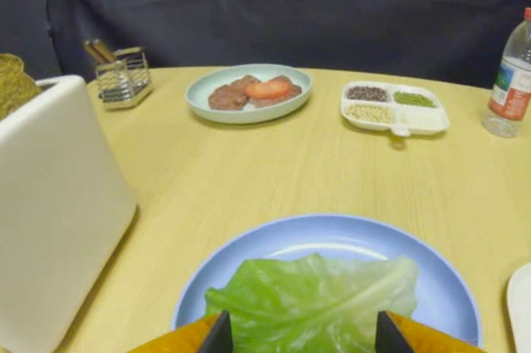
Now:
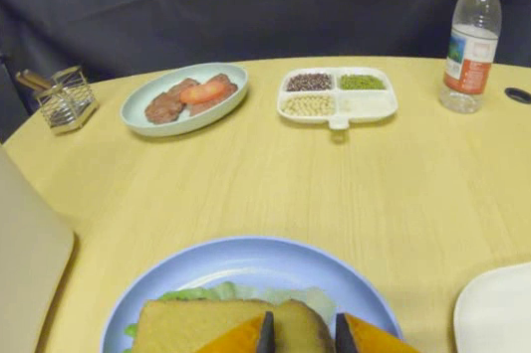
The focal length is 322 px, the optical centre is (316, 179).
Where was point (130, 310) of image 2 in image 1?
[212, 274]
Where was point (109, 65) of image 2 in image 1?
[162, 54]
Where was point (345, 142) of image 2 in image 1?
[403, 149]
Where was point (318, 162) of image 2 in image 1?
[380, 163]
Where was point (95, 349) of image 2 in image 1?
[148, 319]
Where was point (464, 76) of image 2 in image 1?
[508, 103]
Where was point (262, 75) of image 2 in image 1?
[321, 81]
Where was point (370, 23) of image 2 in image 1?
[418, 47]
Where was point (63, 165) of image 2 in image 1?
[118, 139]
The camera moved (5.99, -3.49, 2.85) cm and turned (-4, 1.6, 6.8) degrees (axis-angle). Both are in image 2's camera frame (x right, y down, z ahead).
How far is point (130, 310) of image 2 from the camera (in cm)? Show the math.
In image 1: (212, 274)
Lens distortion: too large to triangulate
Estimated depth ~ 18.1 cm
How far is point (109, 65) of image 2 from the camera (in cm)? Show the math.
In image 1: (162, 54)
Lens distortion: too large to triangulate
Estimated depth ~ 66.6 cm
